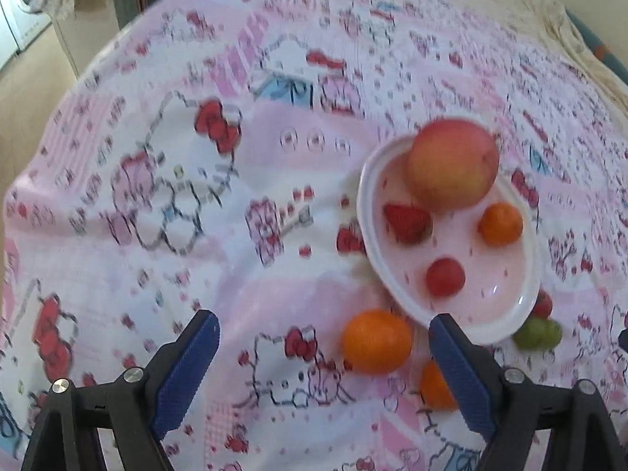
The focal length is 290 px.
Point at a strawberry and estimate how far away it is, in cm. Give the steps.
Location: (411, 224)
Endpoints: (387, 221), (432, 228)
Size in the image = √((432 − 387)² + (228 − 221)²) = 46 px
True size ≈ 3.6 cm
Depth = focal length × true size ÷ size in the image = 290 × 3.6 ÷ 46 = 22.7 cm
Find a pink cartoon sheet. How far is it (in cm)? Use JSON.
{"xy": [194, 173], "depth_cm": 19.7}
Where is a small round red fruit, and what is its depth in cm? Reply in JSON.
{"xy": [445, 275], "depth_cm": 20.1}
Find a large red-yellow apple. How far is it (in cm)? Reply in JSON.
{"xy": [453, 156], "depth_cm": 19.1}
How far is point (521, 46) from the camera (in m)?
0.500
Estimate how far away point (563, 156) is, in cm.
31.9
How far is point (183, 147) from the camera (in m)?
0.196
